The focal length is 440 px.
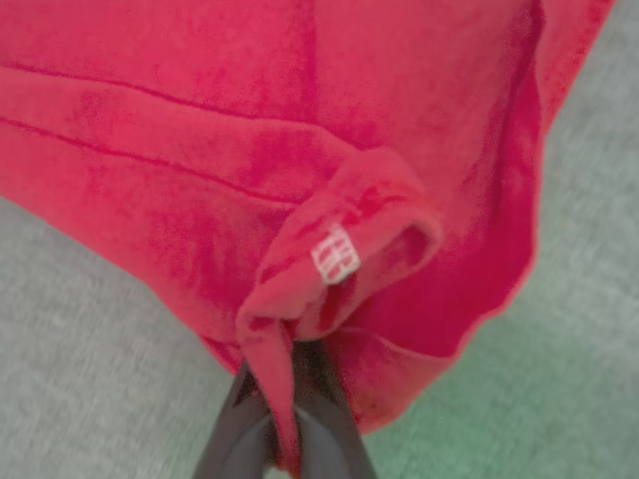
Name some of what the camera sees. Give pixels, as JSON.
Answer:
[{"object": "small white tag", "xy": [334, 252]}]

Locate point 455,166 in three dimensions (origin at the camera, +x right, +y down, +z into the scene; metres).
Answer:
(0.030, -0.016, 0.103)

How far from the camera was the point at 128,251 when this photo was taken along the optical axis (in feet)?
0.346

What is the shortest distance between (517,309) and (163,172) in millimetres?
89

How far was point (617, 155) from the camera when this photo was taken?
0.349 ft

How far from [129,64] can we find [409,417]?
109 millimetres

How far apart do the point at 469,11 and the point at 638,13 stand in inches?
1.68

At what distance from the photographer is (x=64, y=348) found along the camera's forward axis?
0.111 m

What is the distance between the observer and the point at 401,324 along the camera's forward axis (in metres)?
0.102

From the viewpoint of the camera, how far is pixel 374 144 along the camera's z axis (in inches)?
4.05

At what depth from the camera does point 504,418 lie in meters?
0.104

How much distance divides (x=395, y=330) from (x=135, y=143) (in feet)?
0.251

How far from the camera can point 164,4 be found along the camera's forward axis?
10.6 centimetres

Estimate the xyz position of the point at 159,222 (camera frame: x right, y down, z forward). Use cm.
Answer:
(-4.0, -0.4, 10.5)

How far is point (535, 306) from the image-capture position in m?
0.104
